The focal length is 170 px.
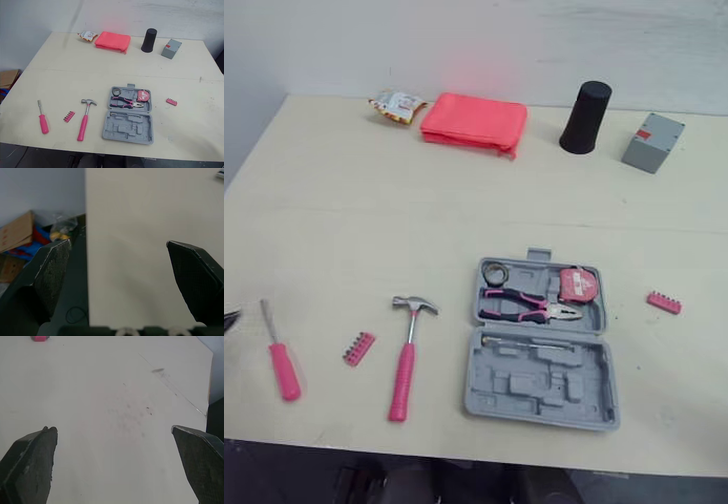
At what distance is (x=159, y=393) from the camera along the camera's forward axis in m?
0.313

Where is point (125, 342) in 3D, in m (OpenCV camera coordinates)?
(0.030, -0.163, 0.337)

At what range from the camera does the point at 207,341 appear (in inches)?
24.88

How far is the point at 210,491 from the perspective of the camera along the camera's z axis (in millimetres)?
69

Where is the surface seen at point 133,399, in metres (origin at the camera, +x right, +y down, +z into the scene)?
(0.034, -0.033, 0.267)

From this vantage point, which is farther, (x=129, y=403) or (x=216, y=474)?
(x=129, y=403)

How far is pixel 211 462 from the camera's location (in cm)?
6.8

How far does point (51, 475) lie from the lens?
0.088m

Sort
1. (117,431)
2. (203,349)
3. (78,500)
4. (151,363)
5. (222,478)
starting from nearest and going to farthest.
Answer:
(222,478), (78,500), (117,431), (151,363), (203,349)

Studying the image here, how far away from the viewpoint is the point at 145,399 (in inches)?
11.13

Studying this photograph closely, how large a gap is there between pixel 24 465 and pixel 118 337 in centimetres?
33.2

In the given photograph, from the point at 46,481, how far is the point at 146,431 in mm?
189

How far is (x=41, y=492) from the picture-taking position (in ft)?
0.234

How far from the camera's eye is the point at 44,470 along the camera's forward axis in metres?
0.077

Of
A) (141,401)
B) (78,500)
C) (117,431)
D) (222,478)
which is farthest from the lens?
(141,401)

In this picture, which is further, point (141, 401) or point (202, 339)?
point (202, 339)

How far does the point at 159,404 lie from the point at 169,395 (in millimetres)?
48

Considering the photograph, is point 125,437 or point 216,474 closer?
point 216,474

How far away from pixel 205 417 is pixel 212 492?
1.088 ft

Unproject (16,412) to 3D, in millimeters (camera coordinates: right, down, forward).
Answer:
(-96, -7, 161)

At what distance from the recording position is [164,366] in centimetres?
37.2

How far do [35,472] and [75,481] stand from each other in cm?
9.7

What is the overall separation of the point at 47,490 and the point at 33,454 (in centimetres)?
2.6
